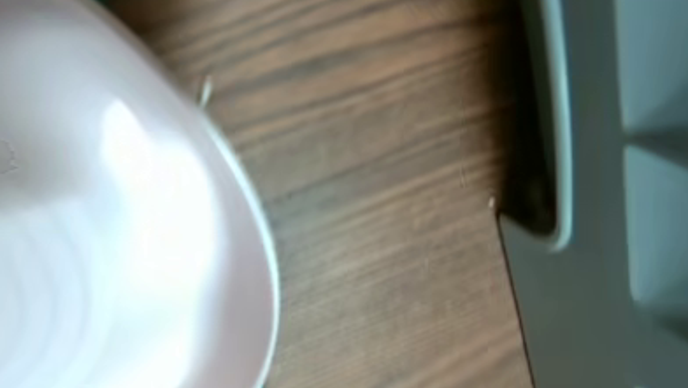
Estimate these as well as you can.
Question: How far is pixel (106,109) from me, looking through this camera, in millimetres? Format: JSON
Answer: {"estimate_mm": 129}

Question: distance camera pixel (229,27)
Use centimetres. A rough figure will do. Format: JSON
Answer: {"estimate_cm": 14}

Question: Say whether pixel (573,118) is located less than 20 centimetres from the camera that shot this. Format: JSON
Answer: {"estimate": true}

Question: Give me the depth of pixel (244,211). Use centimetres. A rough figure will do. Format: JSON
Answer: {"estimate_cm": 15}

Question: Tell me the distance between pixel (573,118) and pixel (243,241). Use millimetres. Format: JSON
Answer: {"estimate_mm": 89}

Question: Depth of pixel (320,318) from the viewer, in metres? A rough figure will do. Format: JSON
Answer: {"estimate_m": 0.19}

